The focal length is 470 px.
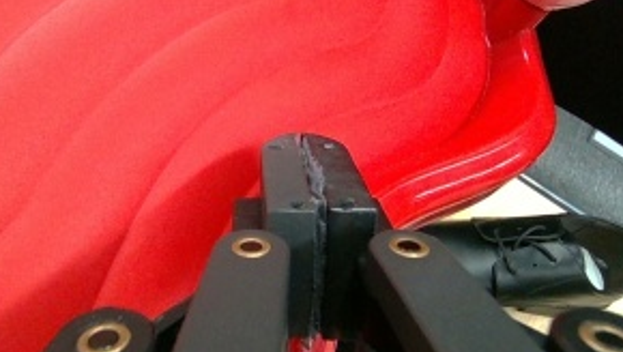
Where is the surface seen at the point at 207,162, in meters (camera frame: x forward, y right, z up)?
(0.103, -0.024, 0.003)

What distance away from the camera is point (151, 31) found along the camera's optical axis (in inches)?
3.79

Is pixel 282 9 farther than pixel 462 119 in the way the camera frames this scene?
No

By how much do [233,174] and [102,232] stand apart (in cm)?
3.1

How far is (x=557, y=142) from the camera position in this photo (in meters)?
1.407

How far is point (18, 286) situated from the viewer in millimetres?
76

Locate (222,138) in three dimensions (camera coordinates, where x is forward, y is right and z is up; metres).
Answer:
(0.106, -0.021, 0.009)

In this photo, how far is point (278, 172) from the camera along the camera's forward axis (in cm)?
8.8

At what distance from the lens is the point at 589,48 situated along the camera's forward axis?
4.181 feet

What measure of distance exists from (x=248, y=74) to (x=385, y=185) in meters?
0.044

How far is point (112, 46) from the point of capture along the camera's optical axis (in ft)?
0.296

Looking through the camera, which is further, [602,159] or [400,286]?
[602,159]

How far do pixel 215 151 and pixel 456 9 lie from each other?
0.360ft

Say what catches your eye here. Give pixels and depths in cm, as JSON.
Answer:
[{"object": "red wavy lid", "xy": [67, 71], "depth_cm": 8.4}]

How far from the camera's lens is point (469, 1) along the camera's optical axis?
6.86 inches

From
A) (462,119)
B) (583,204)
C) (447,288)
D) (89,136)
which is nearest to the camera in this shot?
(447,288)

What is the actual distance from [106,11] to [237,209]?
4.8 centimetres

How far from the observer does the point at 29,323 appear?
77 mm
